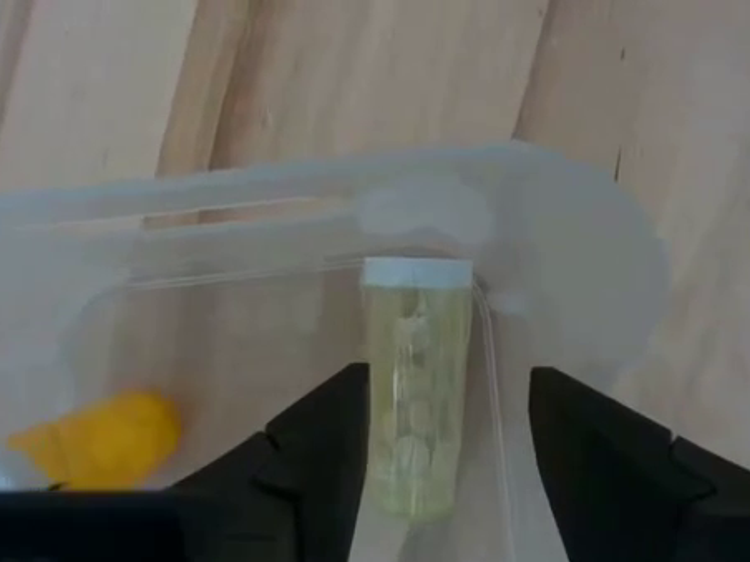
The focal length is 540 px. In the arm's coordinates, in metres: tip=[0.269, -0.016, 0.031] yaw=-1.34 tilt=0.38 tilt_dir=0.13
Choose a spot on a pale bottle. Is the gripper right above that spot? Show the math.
Pale bottle: at (417, 388)
Spot straight below the gripper: (449, 385)
Offset right in the image ≈ -0.008 m
Offset up in the image ≈ -0.001 m
Image right, in the arm's axes = (cos(yaw), sin(yaw)) = (cos(-1.34), sin(-1.34)) = (0.229, -0.973)
Image up, in the arm's axes = (-sin(yaw), cos(yaw)) = (0.973, 0.229)
Move = offset right * image right + offset up * image up = -0.008 * (0.229, -0.973) + (-0.001) * (0.973, 0.229) = (-0.003, 0.008) m
New position = tip + move = (0.269, -0.016) + (-0.003, 0.008) = (0.266, -0.008) m
Length of the move = sqrt((-0.003)^2 + 0.008^2) = 0.009 m
Lined up (within 0.02 m)? 0.009 < 0.02, so yes
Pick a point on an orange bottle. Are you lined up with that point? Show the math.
Orange bottle: at (100, 440)
Spot straight below the gripper: (449, 385)
Offset right in the image ≈ -0.077 m
Offset up in the image ≈ -0.010 m
Image right, in the arm's axes = (cos(yaw), sin(yaw)) = (cos(-1.34), sin(-1.34)) = (0.229, -0.973)
Image up, in the arm's axes = (-sin(yaw), cos(yaw)) = (0.973, 0.229)
Move = offset right * image right + offset up * image up = -0.077 * (0.229, -0.973) + (-0.010) * (0.973, 0.229) = (-0.027, 0.073) m
New position = tip + move = (0.269, -0.016) + (-0.027, 0.073) = (0.242, 0.057) m
Length of the move = sqrt((-0.027)^2 + 0.073^2) = 0.078 m
Lined up (within 0.02 m)? 0.078 >= 0.02, so no
